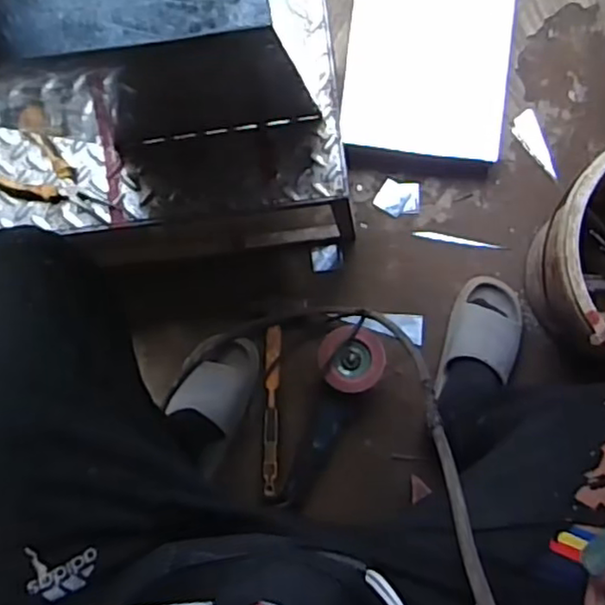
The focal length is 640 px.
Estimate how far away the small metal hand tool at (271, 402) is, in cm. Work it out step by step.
Edge pixels: (272, 326), (269, 500)
Physical size across the view ≈ 27.7 cm
Size in the image = √((272 − 269)² + (500 − 326)²) = 174 px
Distance from the camera = focal length × physical size / size in the image = 640 × 27.7 / 174 = 101.9 cm
